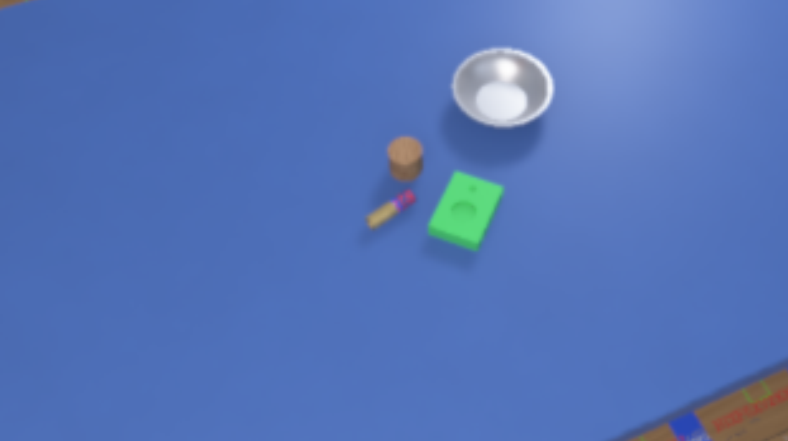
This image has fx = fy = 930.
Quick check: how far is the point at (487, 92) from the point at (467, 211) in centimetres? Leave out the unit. 15
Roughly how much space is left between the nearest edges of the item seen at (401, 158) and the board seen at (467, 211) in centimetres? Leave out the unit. 3
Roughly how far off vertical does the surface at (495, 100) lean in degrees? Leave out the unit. 89
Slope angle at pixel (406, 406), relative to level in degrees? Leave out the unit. 0
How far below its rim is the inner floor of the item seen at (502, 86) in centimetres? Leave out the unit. 2
